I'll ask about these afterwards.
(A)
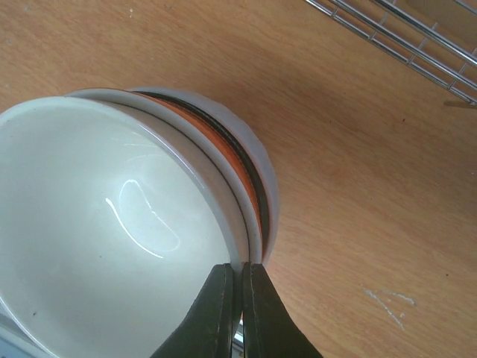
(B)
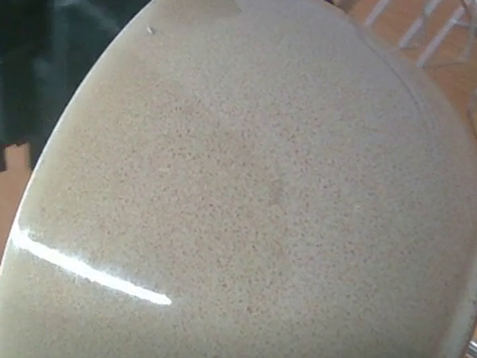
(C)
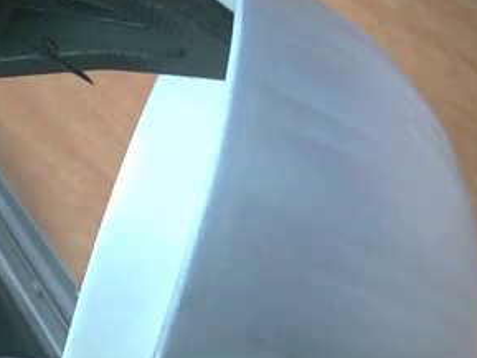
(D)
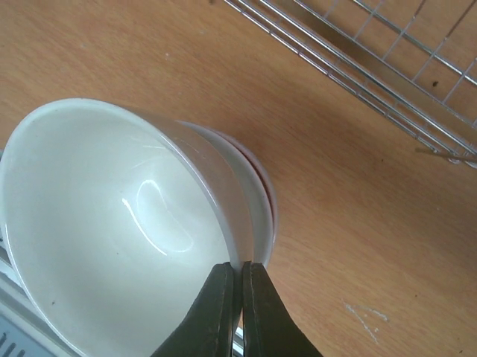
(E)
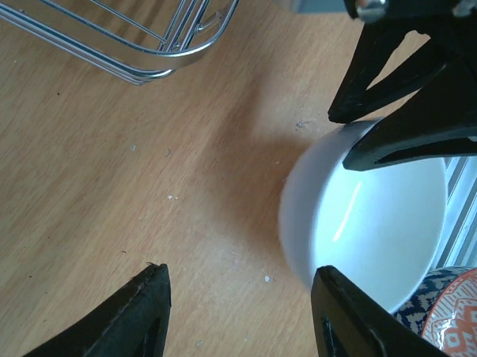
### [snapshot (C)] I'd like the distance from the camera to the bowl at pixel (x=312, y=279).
0.077 m

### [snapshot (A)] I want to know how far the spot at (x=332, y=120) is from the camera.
0.220 m

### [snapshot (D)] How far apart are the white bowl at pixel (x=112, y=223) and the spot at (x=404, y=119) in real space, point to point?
0.256 m

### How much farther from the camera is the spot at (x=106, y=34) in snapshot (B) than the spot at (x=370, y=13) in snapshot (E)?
0.045 m

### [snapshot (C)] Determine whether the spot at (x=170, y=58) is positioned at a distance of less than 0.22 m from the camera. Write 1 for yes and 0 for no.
1

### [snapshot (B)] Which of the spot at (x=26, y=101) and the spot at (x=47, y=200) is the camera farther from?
the spot at (x=26, y=101)

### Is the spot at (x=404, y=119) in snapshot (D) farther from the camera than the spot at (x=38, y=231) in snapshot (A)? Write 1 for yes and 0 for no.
1

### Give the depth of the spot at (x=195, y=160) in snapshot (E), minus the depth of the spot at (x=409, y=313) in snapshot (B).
0.130 m

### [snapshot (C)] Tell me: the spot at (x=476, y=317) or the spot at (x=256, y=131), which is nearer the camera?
the spot at (x=256, y=131)

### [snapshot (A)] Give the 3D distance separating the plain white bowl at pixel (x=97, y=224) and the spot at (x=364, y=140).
0.190 m

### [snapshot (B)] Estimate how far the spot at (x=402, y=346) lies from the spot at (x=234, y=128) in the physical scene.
0.038 m

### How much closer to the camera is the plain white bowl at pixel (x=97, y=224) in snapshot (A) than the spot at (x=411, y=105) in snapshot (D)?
0.108 m

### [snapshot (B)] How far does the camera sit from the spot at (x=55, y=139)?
0.073 m

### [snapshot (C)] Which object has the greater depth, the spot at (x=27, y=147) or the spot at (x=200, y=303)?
the spot at (x=27, y=147)

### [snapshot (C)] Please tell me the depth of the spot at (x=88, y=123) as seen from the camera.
0.409 m

